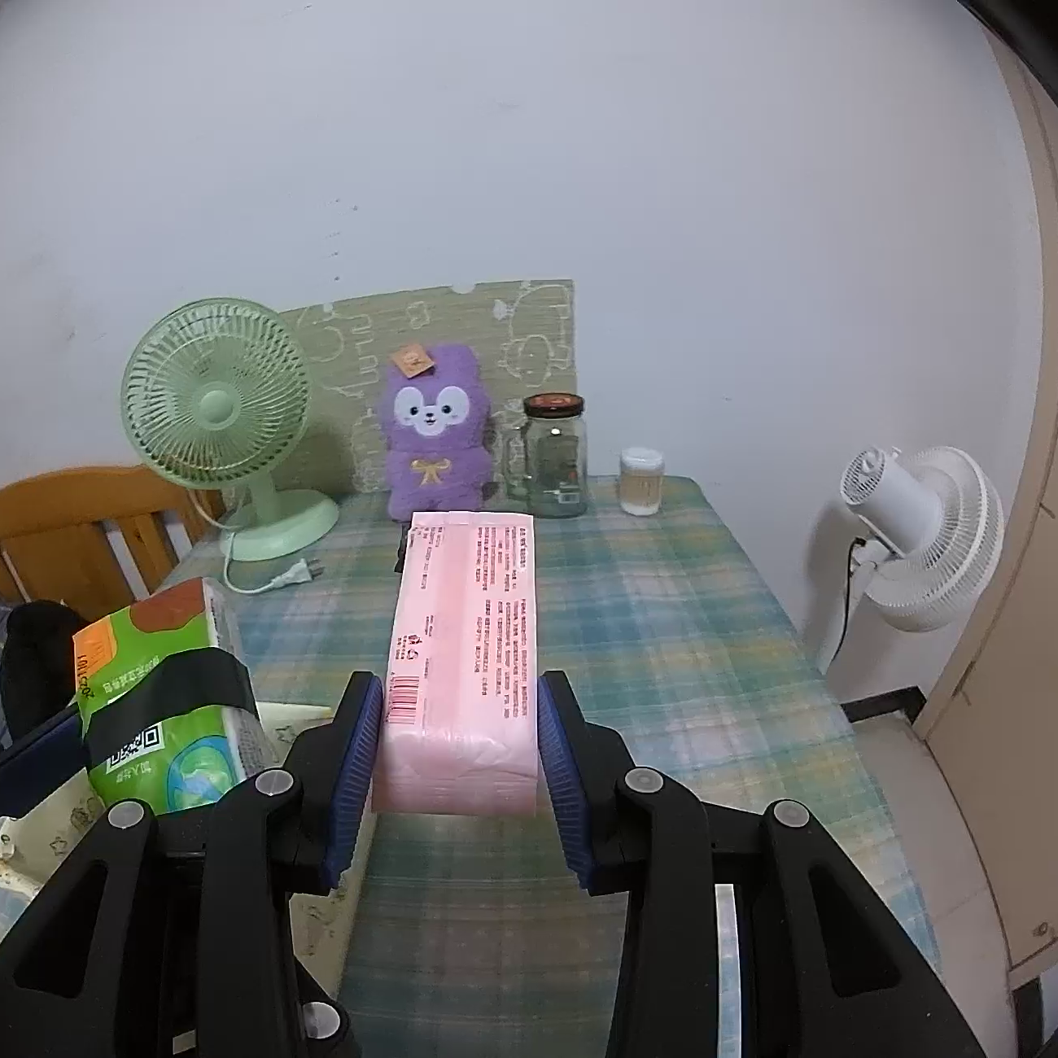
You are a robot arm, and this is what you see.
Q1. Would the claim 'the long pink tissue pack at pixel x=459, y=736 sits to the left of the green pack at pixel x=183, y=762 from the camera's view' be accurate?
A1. No.

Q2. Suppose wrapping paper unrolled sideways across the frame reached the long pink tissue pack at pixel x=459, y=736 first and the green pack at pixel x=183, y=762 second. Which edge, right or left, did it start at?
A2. Right.

